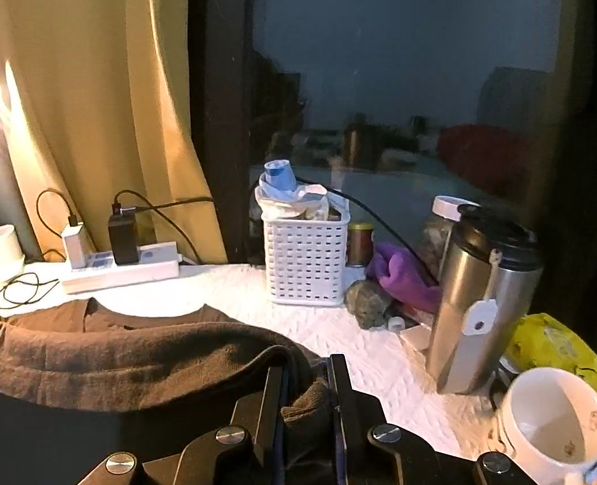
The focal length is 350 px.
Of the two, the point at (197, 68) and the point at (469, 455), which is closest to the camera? The point at (469, 455)
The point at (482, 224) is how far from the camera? 26.8 centimetres
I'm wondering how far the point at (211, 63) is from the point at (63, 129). 23.9 centimetres
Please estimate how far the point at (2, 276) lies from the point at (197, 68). 48.0 centimetres
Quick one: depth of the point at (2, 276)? 46.1 centimetres
